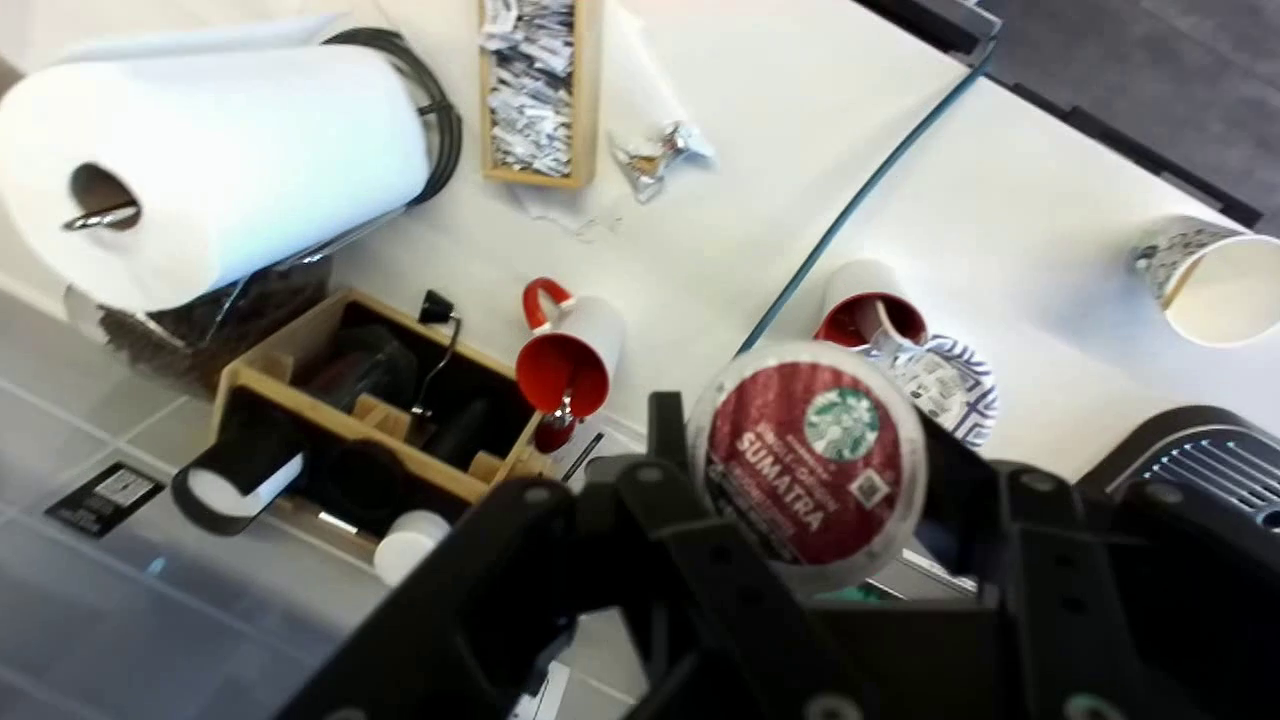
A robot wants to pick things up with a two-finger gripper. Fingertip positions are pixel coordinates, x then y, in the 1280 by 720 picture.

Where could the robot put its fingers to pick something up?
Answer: [[658, 124], [682, 171]]

